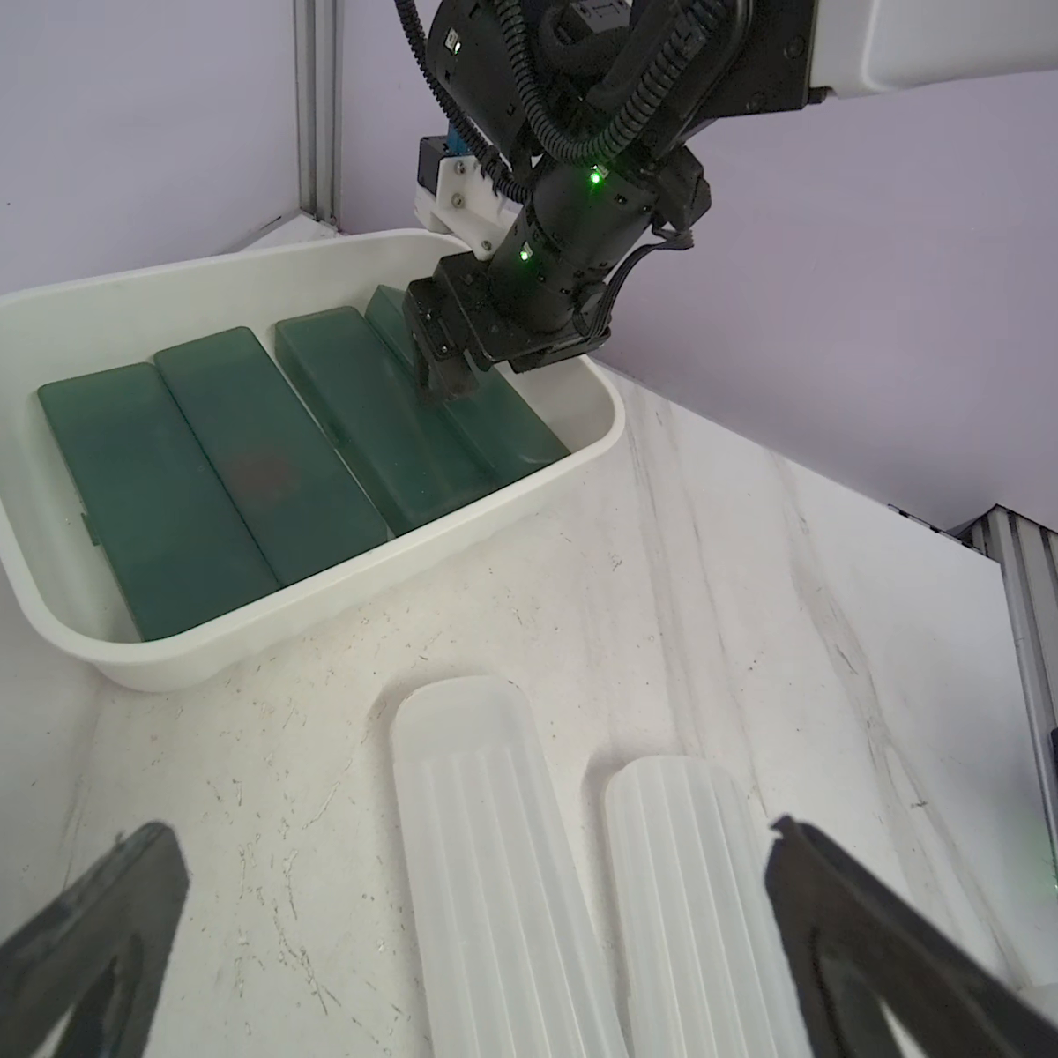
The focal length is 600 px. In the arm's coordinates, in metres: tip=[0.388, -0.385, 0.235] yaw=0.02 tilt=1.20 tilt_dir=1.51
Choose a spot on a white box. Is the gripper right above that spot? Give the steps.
White box: pixel (295, 602)
Where the gripper would land: (392, 994)
Offset right in the image ≈ -0.062 m
Offset up in the image ≈ 0.130 m
Image right, in the arm's axes = (cos(yaw), sin(yaw)) = (cos(0.02), sin(0.02)) = (1.000, 0.020)
Image up, in the arm's axes = (-sin(yaw), cos(yaw)) = (-0.020, 1.000)
Move = offset right × image right + offset up × image up = -0.062 × (1.000, 0.020) + 0.130 × (-0.020, 1.000) = (-0.065, 0.129) m
New position = tip + move = (0.388, -0.385) + (-0.065, 0.129) = (0.323, -0.256) m
Distance to move = √((-0.065)² + 0.129²) = 0.144 m
Lined up (within 0.02 m)? 0.144 ≥ 0.02, so no
